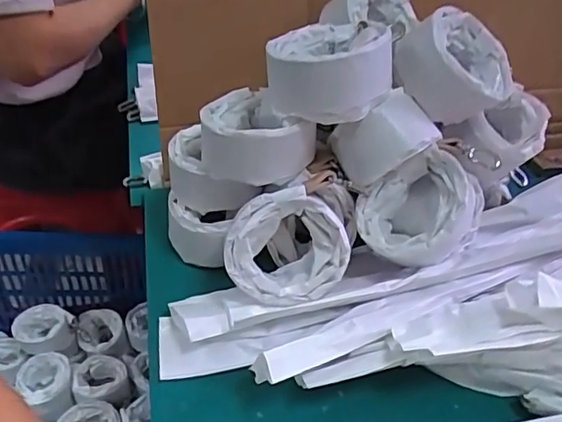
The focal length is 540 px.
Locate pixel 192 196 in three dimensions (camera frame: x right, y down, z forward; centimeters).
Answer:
(-8.0, -1.4, 48.7)

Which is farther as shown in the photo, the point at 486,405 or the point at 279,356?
the point at 486,405

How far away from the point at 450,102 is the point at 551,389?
0.808 feet

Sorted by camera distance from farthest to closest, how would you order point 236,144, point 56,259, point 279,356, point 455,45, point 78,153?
point 56,259
point 78,153
point 455,45
point 236,144
point 279,356

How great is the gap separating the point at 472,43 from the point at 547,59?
0.788 feet

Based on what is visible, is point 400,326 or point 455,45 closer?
point 400,326

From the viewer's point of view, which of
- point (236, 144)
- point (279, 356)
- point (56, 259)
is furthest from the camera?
point (56, 259)

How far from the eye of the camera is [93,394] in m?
0.957

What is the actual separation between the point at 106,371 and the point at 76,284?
7.02 inches

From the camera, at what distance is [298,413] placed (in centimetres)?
42.3

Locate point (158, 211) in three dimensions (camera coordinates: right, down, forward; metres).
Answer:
(-0.135, 0.000, 0.586)

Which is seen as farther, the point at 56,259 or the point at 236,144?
the point at 56,259

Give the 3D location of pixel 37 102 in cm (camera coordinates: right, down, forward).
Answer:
(-37.9, -17.0, 81.9)

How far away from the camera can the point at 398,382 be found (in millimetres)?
454

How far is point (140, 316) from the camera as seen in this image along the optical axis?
103.6cm

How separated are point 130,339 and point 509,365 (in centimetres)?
76.9

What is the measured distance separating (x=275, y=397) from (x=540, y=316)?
21.5cm

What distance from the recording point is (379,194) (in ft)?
1.546

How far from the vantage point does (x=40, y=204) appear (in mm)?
980

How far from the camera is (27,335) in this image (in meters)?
1.028

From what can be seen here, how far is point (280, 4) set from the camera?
0.577 m

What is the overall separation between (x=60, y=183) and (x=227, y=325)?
25.68 inches

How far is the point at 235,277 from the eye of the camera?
1.436ft
